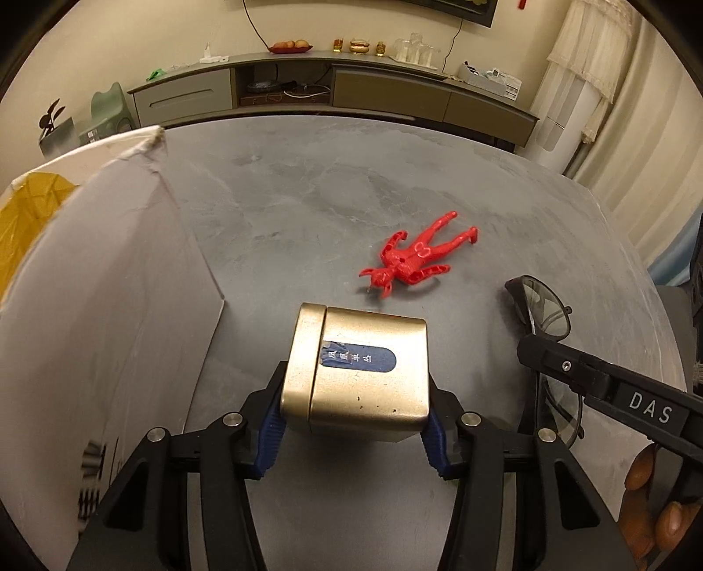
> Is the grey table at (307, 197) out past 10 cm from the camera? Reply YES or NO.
YES.
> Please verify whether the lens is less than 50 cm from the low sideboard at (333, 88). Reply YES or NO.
NO.
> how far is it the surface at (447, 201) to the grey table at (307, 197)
About 13.7 cm.
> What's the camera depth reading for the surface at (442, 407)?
About 8.0 cm.
